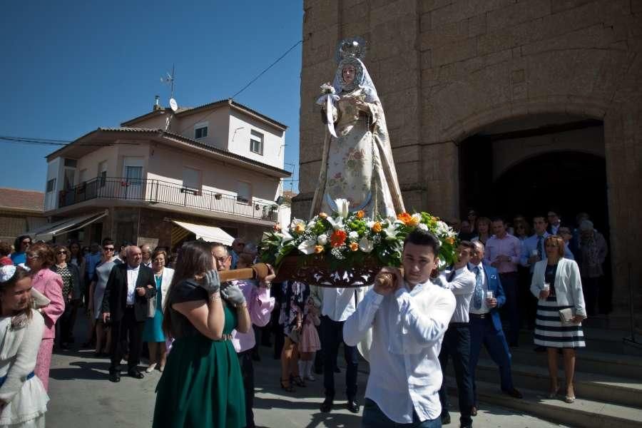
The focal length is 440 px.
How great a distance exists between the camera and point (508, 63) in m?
7.73

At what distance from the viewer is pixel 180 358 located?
2535mm

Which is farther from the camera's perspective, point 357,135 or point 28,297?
point 357,135

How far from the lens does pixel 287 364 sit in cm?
537

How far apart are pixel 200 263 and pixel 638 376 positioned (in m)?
4.92

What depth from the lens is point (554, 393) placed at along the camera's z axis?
4684 mm

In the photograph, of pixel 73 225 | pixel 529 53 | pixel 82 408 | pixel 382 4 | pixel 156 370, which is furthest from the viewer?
pixel 73 225

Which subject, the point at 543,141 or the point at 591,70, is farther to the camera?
the point at 543,141

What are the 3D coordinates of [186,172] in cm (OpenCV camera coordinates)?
(-728, -222, 2378)

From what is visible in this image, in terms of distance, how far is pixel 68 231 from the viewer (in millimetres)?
21359

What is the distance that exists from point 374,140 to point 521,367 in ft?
10.8

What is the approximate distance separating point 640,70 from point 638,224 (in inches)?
91.1

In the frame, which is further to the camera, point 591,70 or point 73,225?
point 73,225

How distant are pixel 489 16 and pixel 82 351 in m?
9.21

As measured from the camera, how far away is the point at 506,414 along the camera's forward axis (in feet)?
14.9

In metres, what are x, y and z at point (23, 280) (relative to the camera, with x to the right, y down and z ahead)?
(-1.99, 0.45, 2.94)

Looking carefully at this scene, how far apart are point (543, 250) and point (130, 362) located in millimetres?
5874

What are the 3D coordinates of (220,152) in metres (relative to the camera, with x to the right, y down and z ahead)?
(-5.51, -3.37, 23.97)

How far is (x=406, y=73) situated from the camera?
869 cm

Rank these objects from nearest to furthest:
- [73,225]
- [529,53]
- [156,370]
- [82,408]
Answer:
[82,408] < [156,370] < [529,53] < [73,225]

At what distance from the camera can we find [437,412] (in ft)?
6.97

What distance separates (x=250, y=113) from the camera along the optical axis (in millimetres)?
27453

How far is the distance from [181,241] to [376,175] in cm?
1930
